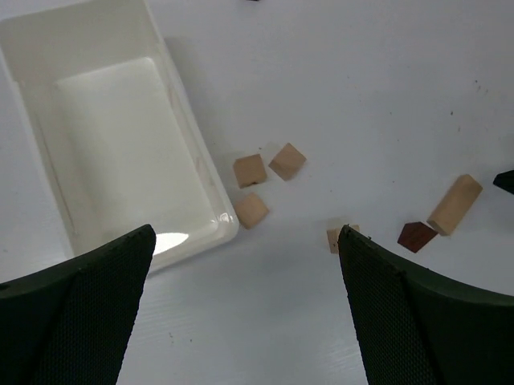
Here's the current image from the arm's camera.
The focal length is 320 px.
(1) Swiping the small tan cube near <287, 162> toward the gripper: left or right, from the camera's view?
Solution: Left.
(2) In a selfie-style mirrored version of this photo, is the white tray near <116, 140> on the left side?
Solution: No.
